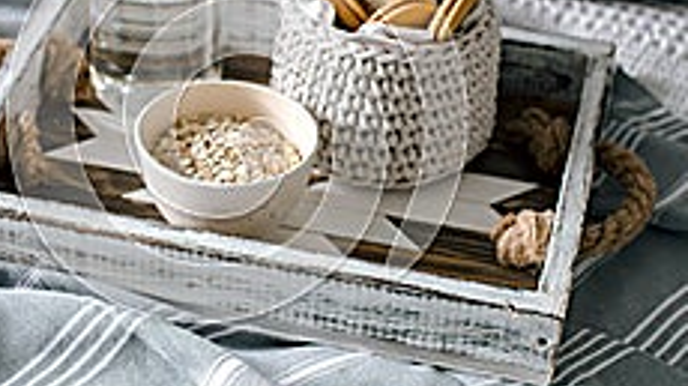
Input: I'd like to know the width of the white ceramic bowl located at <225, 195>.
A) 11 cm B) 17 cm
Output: A
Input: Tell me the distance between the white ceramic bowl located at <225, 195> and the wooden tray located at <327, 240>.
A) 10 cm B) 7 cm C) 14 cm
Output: B
